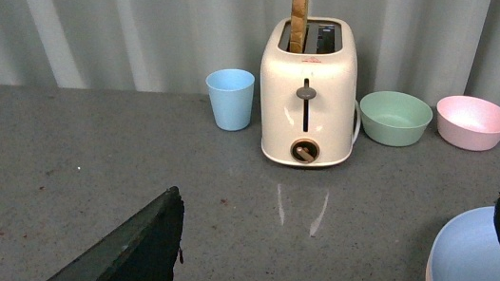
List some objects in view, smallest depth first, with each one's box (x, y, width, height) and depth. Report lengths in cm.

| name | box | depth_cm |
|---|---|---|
| cream toaster | [260, 10, 100, 157] | 49.5 |
| light blue cup | [206, 69, 49, 62] | 59.0 |
| green bowl | [360, 91, 73, 55] | 69.7 |

